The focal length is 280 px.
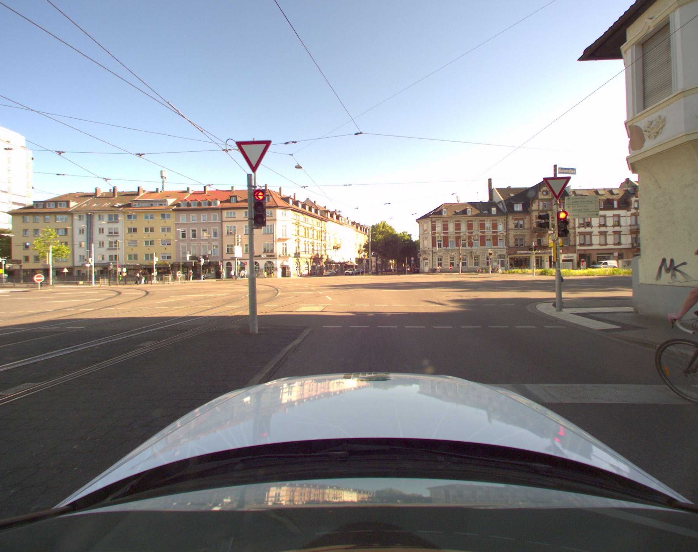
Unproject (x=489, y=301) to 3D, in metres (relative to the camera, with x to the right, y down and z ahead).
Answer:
(5.75, 1.01, 11.35)

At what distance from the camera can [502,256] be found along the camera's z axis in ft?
183

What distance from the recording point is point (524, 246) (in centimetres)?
5517

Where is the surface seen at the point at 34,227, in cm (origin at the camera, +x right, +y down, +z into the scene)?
(-6489, -1002, 6197)

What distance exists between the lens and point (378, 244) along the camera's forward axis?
65968 millimetres

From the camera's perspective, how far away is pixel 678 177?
6.10 m

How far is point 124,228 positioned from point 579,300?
247ft

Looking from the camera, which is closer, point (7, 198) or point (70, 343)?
point (70, 343)

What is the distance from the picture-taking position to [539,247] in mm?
53639

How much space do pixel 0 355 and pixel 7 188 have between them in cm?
11892

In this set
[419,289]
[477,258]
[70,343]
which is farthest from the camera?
[477,258]

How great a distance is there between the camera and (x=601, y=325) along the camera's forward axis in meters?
6.62

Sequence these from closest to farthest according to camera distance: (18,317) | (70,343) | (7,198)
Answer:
1. (70,343)
2. (18,317)
3. (7,198)

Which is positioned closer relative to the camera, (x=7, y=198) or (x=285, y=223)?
(x=285, y=223)

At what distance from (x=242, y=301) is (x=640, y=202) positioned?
546 inches

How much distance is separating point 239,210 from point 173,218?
544 inches

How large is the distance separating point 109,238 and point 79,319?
66.6 m

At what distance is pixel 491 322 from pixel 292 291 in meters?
12.3

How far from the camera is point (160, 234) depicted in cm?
6020

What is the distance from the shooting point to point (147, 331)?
7013mm

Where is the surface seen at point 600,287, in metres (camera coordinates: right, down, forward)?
(14.81, 0.64, 15.95)

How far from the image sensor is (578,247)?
54.4 m

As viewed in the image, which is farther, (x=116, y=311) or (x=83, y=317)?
(x=116, y=311)
